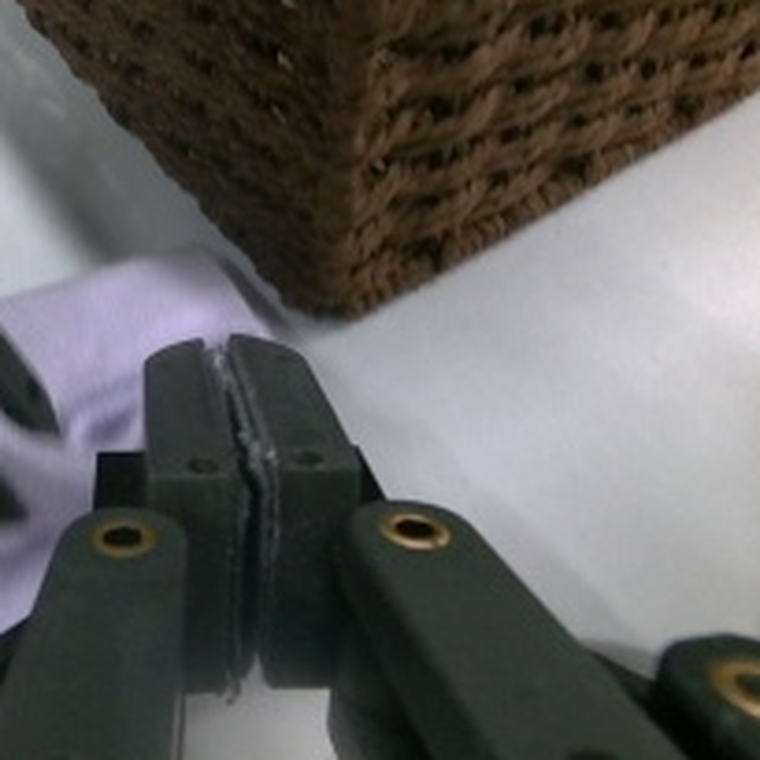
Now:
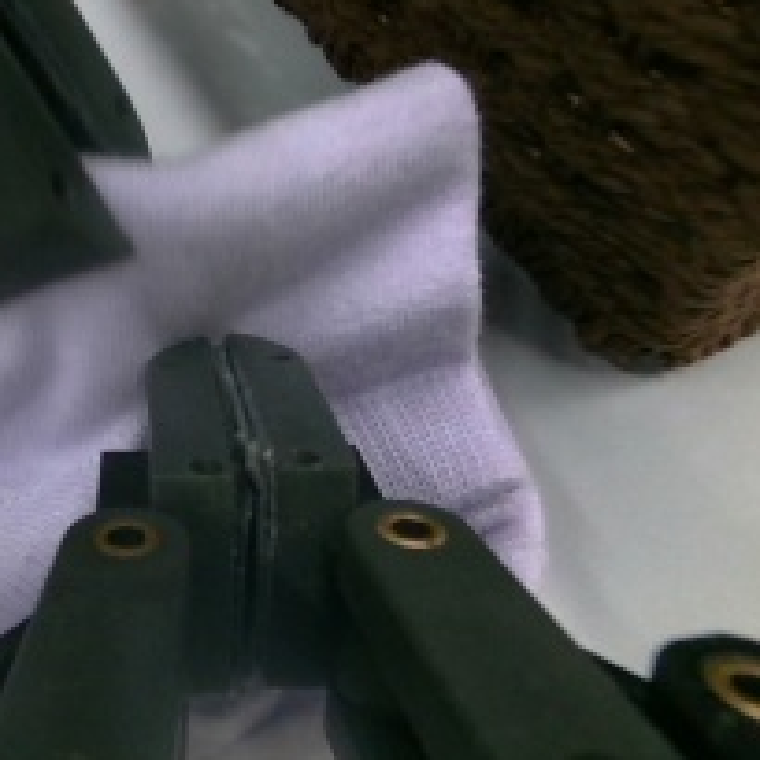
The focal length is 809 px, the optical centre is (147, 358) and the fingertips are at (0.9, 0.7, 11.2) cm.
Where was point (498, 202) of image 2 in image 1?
[221, 209]
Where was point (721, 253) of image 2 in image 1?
[328, 226]
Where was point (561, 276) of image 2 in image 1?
[265, 259]
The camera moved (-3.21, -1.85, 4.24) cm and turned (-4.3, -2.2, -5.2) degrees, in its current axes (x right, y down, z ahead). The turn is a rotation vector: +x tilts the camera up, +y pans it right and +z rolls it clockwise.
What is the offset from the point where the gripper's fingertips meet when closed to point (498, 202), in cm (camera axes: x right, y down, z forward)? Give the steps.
In image 1: (221, 209)
Lens distortion: small
With the camera's turn undone = (221, 209) rotated by (4.3, 2.2, 5.2) degrees = (270, 153)
Parallax in x = 270 − 498 = -228 px
Pixels from centre = 270 − 147 = 123 px
Depth = (focal length × move right − pixels from centre × move ahead) ÷ parallax = (809 × (-3.21) − 123 × 4.24) ÷ (-228) = (-2596.89 − 521.52) ÷ (-228) = -3118.41 ÷ (-228) = 13.7 cm
Right of the camera = (x − centre x) × depth ÷ focal length = (498 − 147) × 13.7 ÷ 809 = 5.9 cm
Down from the camera = (y − centre y) × depth ÷ focal length = (202 − 358) × 13.7 ÷ 809 = -2.6 cm
From the fingertips = (right, down, depth) − fingertips = (5.9, -2.6, 13.7) − (0.9, 0.7, 11.2) = (5.0, -3.3, 2.5) cm
Between the fingers? no
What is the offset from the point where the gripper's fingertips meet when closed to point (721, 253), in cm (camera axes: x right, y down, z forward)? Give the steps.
In image 1: (328, 226)
Lens distortion: small
With the camera's turn undone = (328, 226) rotated by (4.3, 2.2, 5.2) degrees = (378, 180)
Parallax in x = 378 − 721 = -343 px
Pixels from centre = 378 − 147 = 231 px
Depth = (focal length × move right − pixels from centre × move ahead) ÷ parallax = (809 × (-3.21) − 231 × 4.24) ÷ (-343) = (-2596.89 − 979.44) ÷ (-343) = -3576.33 ÷ (-343) = 10.4 cm
Right of the camera = (x − centre x) × depth ÷ focal length = (721 − 147) × 10.4 ÷ 809 = 7.4 cm
Down from the camera = (y − centre y) × depth ÷ focal length = (253 − 358) × 10.4 ÷ 809 = -1.3 cm
From the fingertips = (right, down, depth) − fingertips = (7.4, -1.3, 10.4) − (0.9, 0.7, 11.2) = (6.5, -2.0, -0.8) cm
Between the fingers? no
